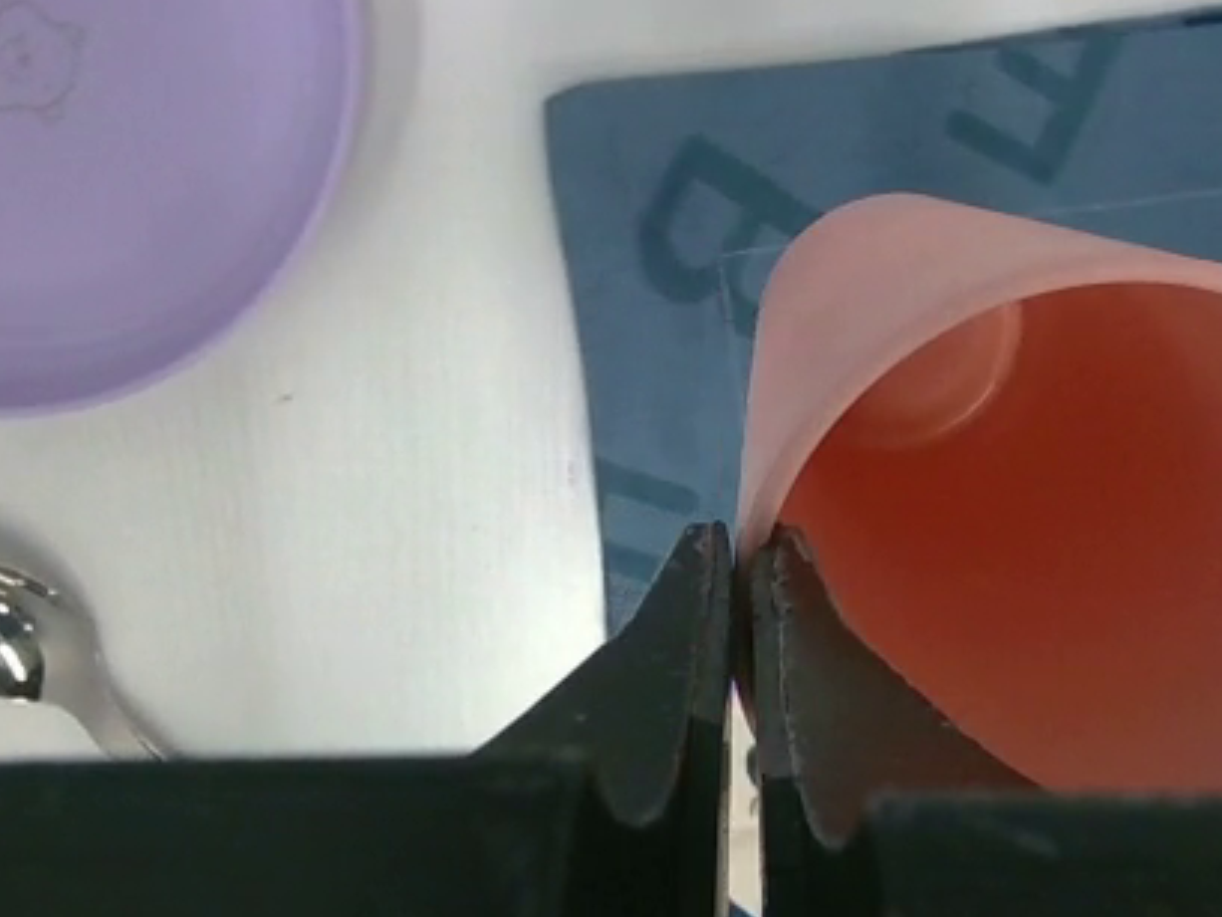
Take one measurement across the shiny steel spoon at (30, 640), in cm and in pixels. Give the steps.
Physical size: about 3.3 cm
Opposite edges: (3, 697), (53, 592)
Size in the image = sqrt((53 - 3)^2 + (697 - 592)^2) = 116 px
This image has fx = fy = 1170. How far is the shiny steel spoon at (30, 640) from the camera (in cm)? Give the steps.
Distance from the camera = focal length * physical size / size in the image = 1170 * 3.3 / 116 = 33.3 cm
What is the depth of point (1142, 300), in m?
0.19
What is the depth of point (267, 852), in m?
0.03
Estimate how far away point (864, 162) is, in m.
0.34
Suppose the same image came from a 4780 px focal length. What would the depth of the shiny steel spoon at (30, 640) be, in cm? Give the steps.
Distance from the camera = focal length * physical size / size in the image = 4780 * 3.3 / 116 = 136.0 cm
